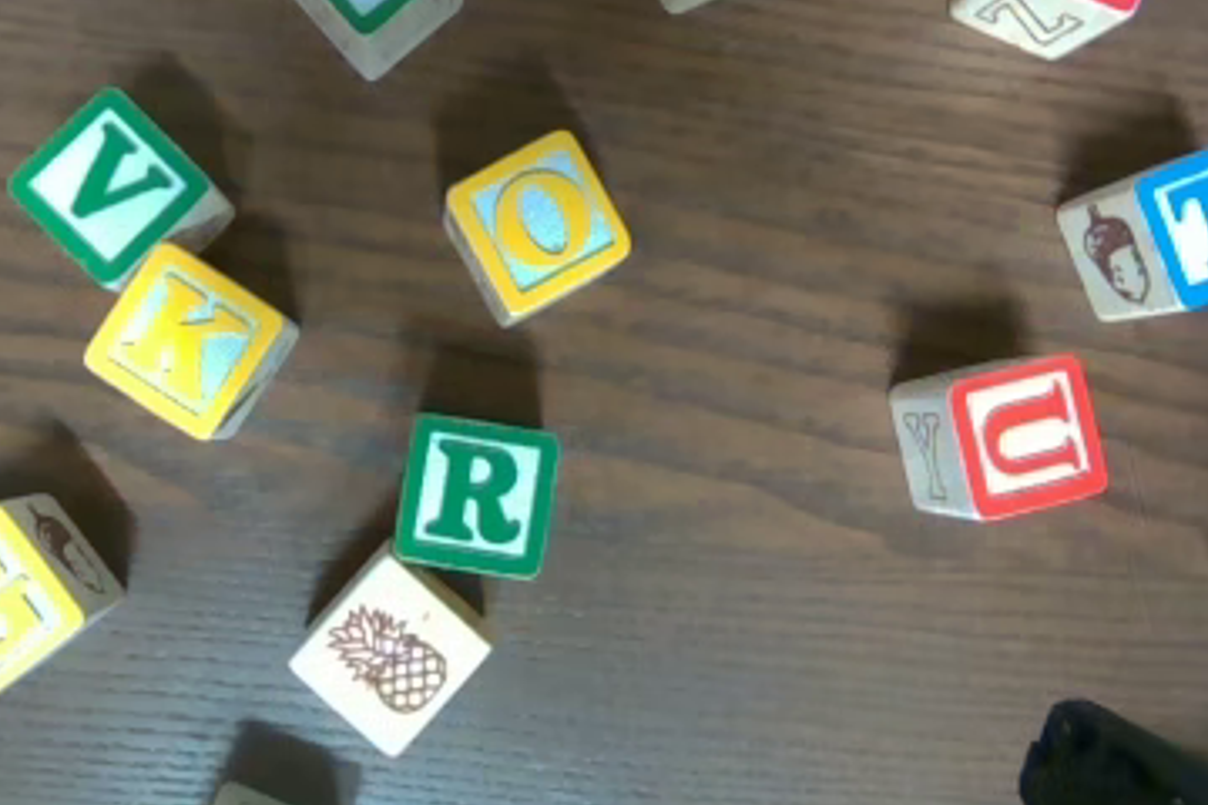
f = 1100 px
- Does the yellow-edged block at (538, 233) have a width larger than 7 cm?
= no
- Please check if the pineapple block at (390, 659)'s width goes beyond 7 cm.
= no
- Estimate depth: the yellow-edged block at (538, 233). (in centimeters) Just the number.
= 22.4
